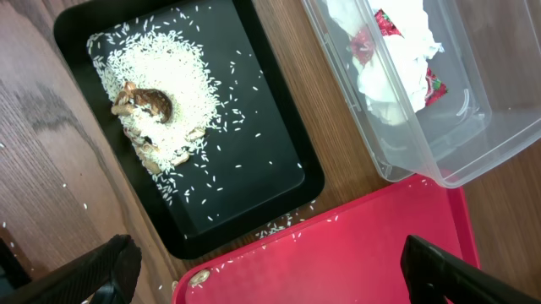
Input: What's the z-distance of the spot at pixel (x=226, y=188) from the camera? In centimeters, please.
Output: 33.0 centimeters
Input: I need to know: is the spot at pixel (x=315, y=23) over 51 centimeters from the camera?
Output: No
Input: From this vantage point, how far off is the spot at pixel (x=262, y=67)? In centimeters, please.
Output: 32.4 centimeters
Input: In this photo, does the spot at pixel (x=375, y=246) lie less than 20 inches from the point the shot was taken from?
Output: Yes
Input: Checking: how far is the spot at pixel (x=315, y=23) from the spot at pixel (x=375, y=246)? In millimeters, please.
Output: 303 millimeters
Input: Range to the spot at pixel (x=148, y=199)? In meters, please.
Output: 0.292 meters
